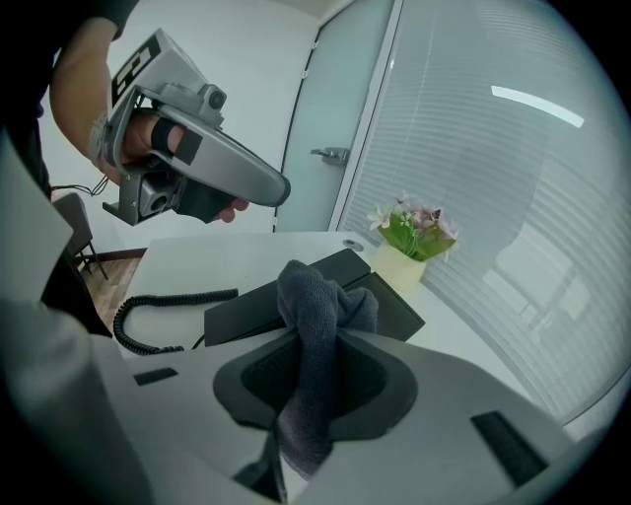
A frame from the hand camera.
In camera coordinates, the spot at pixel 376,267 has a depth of 34.1 centimeters.
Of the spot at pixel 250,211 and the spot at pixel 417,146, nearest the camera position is the spot at pixel 417,146.
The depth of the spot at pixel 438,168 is 29.8 centimeters.
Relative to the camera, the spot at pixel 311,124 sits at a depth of 79.9 centimeters.
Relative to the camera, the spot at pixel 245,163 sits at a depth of 7.6 centimeters.
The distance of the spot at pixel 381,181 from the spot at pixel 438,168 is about 19.4 centimeters.
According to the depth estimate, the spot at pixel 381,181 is 46.3 centimeters from the camera.
